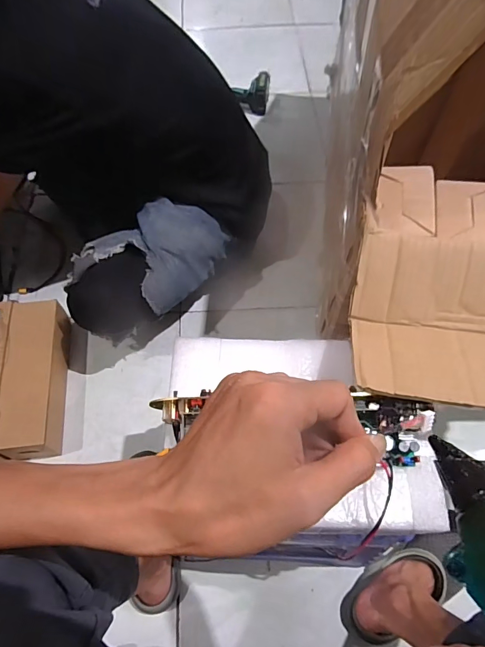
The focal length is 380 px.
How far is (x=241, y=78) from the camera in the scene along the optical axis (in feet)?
4.320

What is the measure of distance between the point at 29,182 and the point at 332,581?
1152mm

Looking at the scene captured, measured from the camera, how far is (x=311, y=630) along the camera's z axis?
0.539 meters

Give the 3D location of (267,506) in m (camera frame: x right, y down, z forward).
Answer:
(0.011, 0.079, 0.154)

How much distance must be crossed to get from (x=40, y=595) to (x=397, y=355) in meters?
0.353

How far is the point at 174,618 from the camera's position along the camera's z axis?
541 mm

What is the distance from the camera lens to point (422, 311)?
1.404ft

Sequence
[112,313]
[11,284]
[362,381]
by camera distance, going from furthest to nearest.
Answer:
1. [11,284]
2. [112,313]
3. [362,381]

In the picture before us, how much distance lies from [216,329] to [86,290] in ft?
0.924

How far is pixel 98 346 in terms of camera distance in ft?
2.692

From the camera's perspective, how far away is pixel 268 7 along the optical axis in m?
1.569

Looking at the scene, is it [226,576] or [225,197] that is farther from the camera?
[225,197]

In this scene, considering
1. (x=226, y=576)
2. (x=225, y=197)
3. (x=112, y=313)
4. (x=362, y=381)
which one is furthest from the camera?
(x=225, y=197)

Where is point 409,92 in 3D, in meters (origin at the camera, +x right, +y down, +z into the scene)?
(0.131, -0.177, 0.346)

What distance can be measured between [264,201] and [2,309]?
585 millimetres

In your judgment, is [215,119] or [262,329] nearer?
[215,119]

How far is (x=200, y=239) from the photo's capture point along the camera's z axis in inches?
29.49

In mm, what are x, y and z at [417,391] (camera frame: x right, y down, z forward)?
(161, 66, 356)

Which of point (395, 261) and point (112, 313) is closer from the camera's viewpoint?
point (395, 261)

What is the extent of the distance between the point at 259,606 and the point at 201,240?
25.36 inches

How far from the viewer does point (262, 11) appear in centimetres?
156.0

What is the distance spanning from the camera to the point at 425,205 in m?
0.469

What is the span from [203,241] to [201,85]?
0.759 feet
